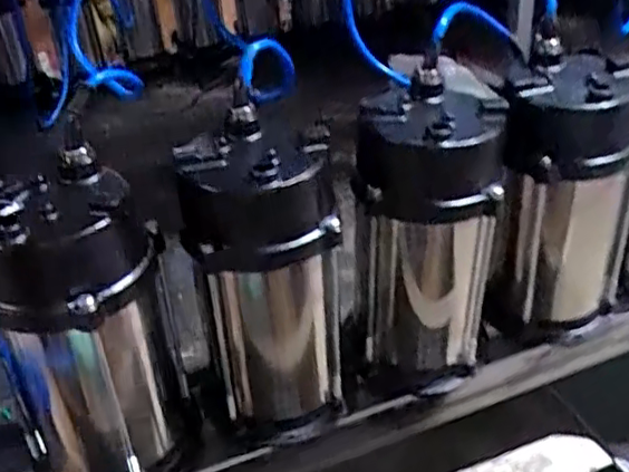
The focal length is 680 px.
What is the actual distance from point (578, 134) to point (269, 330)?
32.8cm

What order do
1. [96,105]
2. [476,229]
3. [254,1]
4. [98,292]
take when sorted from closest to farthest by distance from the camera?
[98,292]
[476,229]
[96,105]
[254,1]

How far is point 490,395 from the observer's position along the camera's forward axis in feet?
2.220

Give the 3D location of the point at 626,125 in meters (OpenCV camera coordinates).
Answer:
(0.255, -0.090, 0.556)

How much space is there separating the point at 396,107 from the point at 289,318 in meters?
0.222

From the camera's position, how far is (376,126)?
0.513 metres

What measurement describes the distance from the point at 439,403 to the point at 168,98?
36.17 inches

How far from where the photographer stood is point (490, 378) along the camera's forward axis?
656 millimetres

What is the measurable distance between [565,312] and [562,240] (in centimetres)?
8.3

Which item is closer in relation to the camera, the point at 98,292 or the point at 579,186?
the point at 98,292

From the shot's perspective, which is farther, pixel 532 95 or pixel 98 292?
pixel 532 95

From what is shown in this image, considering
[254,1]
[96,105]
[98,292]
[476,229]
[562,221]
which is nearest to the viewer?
[98,292]

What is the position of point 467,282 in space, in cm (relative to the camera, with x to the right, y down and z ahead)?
(13.2, 4.0, 58.4)

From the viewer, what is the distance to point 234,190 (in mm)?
475

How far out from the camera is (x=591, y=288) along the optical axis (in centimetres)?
64.8

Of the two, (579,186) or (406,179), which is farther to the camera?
(579,186)

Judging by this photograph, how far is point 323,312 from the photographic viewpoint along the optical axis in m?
0.560

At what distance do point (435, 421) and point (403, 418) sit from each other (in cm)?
4.9

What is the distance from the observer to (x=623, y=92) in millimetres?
543

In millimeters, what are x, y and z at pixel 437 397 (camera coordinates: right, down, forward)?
(114, 149, 628)

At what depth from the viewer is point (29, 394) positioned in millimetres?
510

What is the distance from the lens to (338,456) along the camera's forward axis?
636 millimetres

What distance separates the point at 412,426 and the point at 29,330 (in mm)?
368
